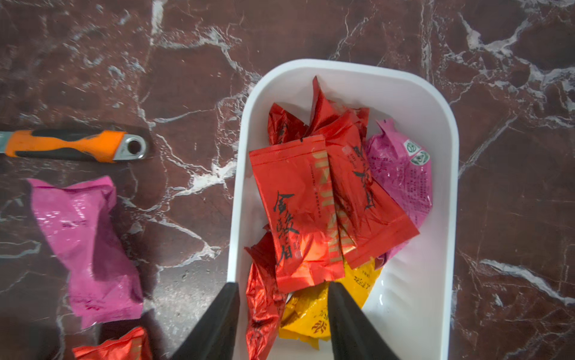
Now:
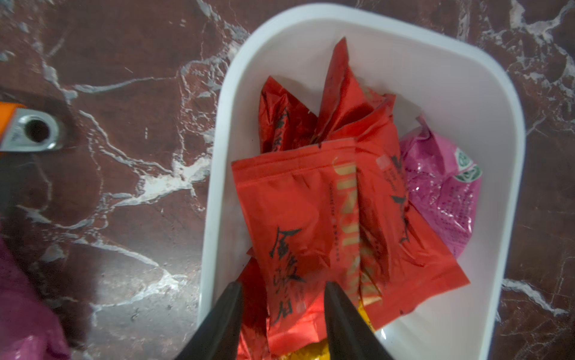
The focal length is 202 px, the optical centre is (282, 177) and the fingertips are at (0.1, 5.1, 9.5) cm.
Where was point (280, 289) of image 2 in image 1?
[282, 235]
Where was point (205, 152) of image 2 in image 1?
[233, 157]
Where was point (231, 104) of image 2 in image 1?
[248, 122]
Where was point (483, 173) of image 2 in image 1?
[432, 158]
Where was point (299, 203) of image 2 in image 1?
[290, 177]
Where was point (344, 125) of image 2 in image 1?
[319, 128]
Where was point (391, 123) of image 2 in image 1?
[355, 126]
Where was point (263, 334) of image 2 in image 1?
[273, 276]
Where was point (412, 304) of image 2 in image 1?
[380, 253]
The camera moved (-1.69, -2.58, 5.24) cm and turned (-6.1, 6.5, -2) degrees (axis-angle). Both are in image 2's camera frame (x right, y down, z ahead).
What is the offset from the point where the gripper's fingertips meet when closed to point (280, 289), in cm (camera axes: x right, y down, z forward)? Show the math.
Match in image 1: (282, 235)
Lens distortion: small
With the camera's turn undone = (282, 235) rotated by (6.1, -6.5, 2) degrees = (258, 212)
Parallax in y = 212 - 289 = -77 px
Pixels from centre = 212 - 177 = 35 px
Depth = (focal length * move down - pixels from centre * move ahead) / parallax = (202 * (-2.58) - 35 * 5.24) / (-77) = (-521.16 - 183.4) / (-77) = -704.56 / (-77) = 9.2 cm
Right of the camera ~ -0.1 cm
Down from the camera ~ 4.7 cm
From the fingertips = (right, down, depth) - fingertips = (-0.1, 4.7, 9.2) - (0.1, 5.1, 9.5) = (-0.2, -0.4, -0.3) cm
Between the fingers? yes
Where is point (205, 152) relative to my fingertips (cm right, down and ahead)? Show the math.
Match in image 1: (233, 157)
Lens distortion: small
With the camera's turn undone = (233, 157) rotated by (6.1, -6.5, 2) degrees = (208, 132)
Parallax in y = 132 - 152 = -20 px
Pixels from centre = 132 - 177 = -45 px
Depth = (focal length * move down - pixels from centre * move ahead) / parallax = (202 * (-2.58) - (-45) * 5.24) / (-20) = (-521.16 - (-235.8)) / (-20) = -285.36 / (-20) = 14.3 cm
Right of the camera ~ -5.4 cm
Down from the camera ~ -1.6 cm
From the fingertips = (right, down, depth) - fingertips = (-5.4, -1.6, 14.3) - (0.1, 5.1, 9.5) = (-5.5, -6.7, 4.8) cm
Between the fingers? no
